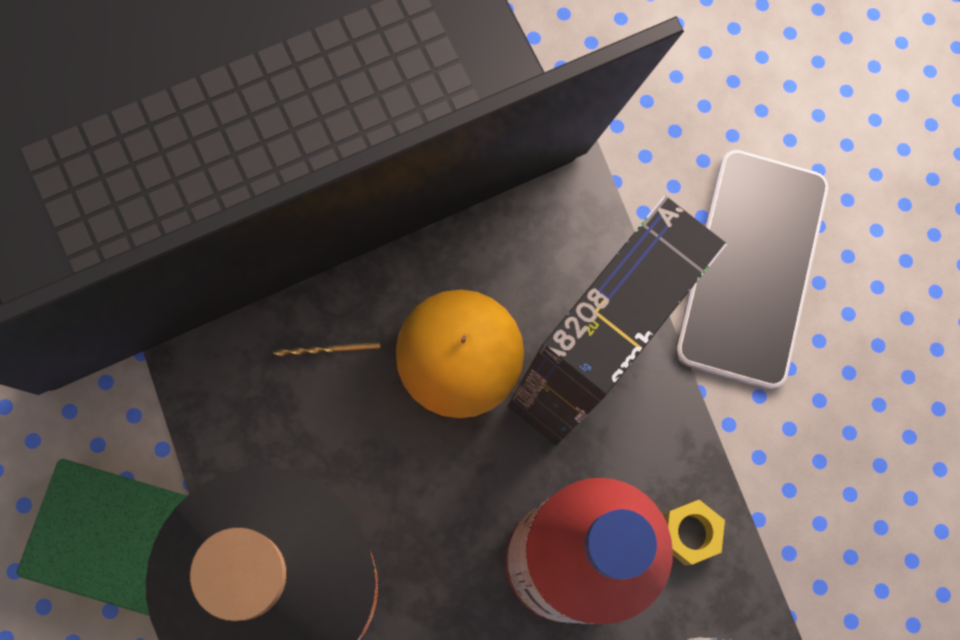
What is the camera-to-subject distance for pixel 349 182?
1.822ft

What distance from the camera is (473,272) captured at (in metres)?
0.770

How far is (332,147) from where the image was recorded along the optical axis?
769 millimetres

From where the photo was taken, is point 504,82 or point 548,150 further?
point 504,82

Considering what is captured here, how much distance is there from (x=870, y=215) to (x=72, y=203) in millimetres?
488

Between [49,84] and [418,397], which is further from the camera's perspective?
[49,84]

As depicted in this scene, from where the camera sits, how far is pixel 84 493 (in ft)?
2.296

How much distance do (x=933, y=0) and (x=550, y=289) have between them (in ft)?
1.068

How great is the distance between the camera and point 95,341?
0.646 meters

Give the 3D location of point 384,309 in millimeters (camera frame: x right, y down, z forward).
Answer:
(-57, -6, 761)

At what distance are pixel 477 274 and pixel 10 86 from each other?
0.303 m

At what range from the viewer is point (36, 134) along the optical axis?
0.758 meters

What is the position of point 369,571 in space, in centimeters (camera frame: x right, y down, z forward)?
(-4.3, 9.8, 49.6)

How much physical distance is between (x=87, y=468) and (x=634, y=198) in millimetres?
361

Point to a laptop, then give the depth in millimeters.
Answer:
[242,124], 767 millimeters

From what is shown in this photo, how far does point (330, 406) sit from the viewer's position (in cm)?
74.5

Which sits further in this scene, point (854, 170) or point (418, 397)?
point (854, 170)

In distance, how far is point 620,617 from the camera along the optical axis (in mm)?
597
